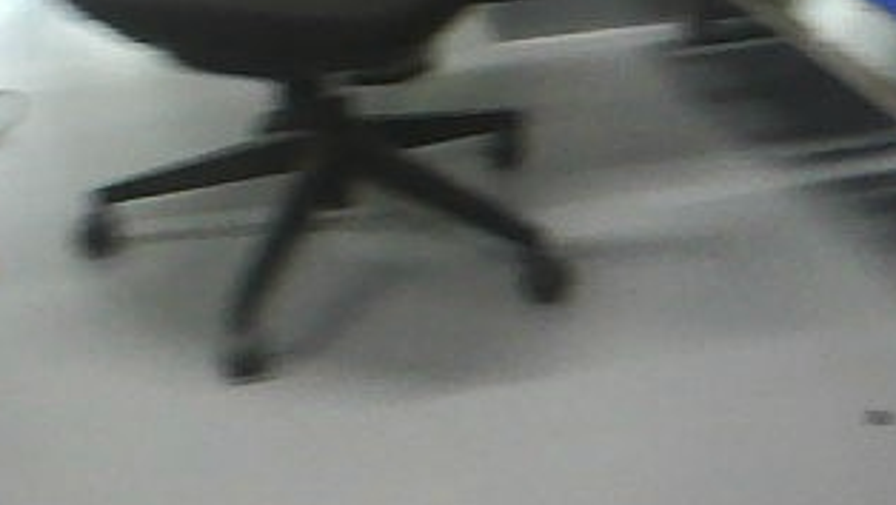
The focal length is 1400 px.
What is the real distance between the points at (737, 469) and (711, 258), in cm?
47.0
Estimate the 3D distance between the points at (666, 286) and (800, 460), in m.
0.398
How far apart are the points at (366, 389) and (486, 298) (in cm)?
26.3
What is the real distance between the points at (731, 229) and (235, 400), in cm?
73.1
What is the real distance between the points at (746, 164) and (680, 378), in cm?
54.7
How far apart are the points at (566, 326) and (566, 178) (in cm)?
42.1
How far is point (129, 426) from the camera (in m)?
1.604
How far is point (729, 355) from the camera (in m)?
1.702
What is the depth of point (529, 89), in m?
2.508
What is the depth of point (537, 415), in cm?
160.3
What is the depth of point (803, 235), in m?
1.965
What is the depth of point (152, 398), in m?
1.685
